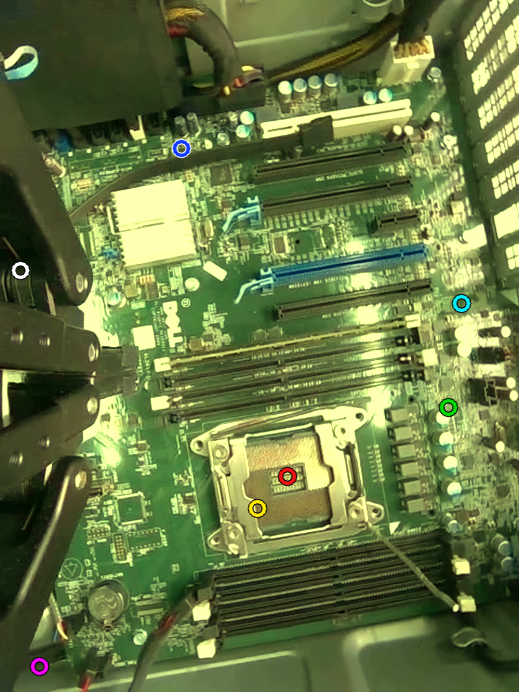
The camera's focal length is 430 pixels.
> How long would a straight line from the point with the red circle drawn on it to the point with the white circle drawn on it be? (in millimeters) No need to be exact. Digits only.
191
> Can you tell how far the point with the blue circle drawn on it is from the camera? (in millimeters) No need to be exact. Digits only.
253
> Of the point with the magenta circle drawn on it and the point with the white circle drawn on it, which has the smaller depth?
point with the white circle drawn on it
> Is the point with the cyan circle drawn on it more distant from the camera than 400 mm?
Nope
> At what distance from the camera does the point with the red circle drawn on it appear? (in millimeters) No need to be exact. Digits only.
245
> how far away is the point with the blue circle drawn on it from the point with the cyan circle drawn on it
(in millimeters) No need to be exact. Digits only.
190
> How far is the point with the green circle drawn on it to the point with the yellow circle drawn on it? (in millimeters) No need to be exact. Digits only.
125
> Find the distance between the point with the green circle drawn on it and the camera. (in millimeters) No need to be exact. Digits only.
248
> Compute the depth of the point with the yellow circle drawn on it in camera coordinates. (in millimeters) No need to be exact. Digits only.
243
